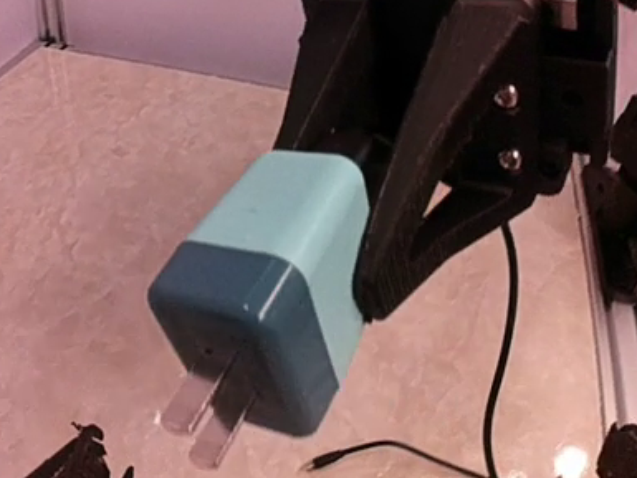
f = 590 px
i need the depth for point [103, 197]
51.5 cm
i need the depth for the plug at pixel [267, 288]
9.2 cm
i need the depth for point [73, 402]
36.6 cm
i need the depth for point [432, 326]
44.4 cm
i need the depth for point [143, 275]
45.5 cm
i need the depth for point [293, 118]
13.9 cm
